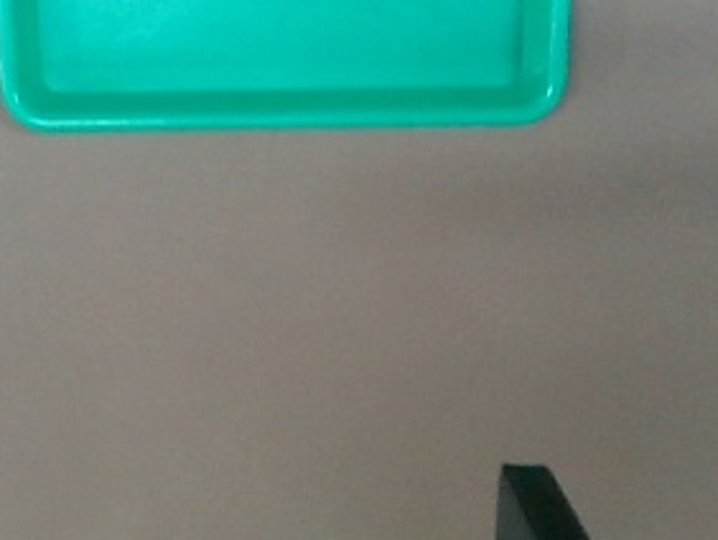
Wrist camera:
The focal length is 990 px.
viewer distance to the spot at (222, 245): 63 cm.
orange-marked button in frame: False.
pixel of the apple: Apple not found.
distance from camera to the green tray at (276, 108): 59 cm.
